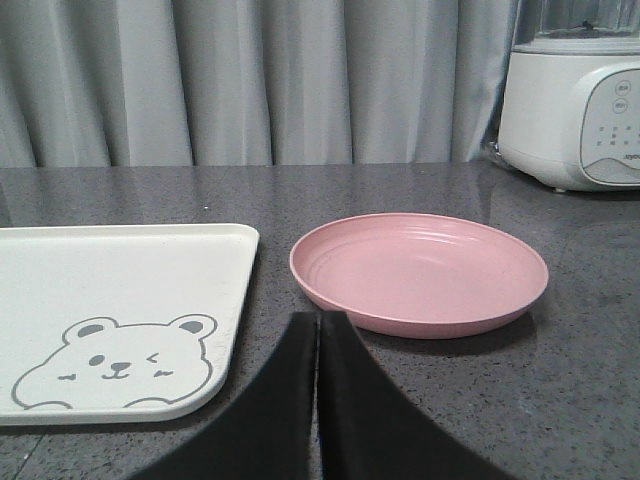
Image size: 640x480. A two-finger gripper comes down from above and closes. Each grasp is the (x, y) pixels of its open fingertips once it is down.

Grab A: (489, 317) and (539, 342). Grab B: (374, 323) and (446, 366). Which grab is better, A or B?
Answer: A

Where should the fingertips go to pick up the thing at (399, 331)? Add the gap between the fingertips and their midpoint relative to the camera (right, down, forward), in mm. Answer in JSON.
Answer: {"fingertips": [[401, 373], [414, 317]], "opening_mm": 59, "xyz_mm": [57, 76, 322]}

